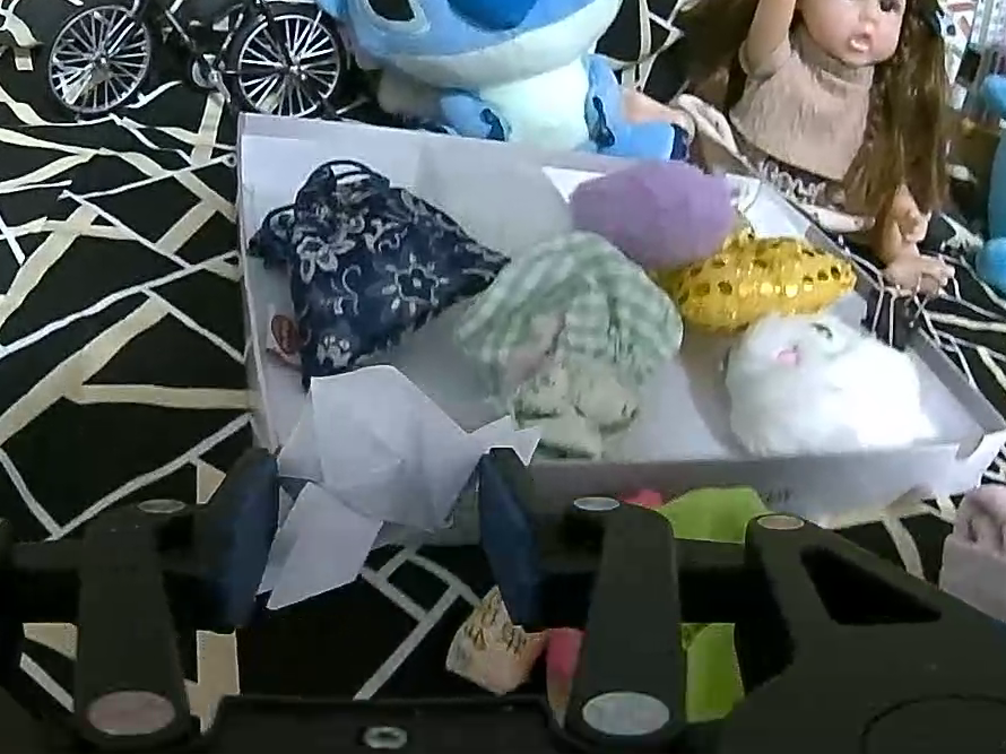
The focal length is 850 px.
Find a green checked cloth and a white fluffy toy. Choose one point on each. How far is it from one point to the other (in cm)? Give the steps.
Green checked cloth: at (571, 334), depth ≈ 24.8 cm
White fluffy toy: at (820, 390), depth ≈ 26.6 cm
Gap in the image plane ≈ 10.0 cm
Depth gap = 26.6 - 24.8 = 1.8 cm
Distance = √(gap in the image plane² + depth gap²) = √(10.0² + 1.8²) = 10.2 cm
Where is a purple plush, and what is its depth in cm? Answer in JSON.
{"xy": [661, 215], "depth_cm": 30.1}
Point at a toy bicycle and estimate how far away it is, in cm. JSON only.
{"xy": [198, 40], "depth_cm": 45.6}
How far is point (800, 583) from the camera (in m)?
0.08
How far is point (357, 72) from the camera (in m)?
0.52
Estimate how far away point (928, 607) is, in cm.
6.7
